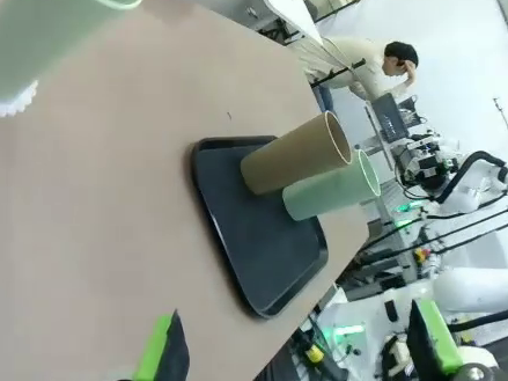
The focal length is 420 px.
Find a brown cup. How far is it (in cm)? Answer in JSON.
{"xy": [314, 149], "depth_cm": 58.3}
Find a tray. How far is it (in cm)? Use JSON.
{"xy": [275, 254], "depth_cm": 63.7}
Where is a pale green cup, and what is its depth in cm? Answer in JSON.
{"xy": [44, 5], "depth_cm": 21.7}
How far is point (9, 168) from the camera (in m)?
0.282
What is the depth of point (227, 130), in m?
0.661
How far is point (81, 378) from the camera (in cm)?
26.8
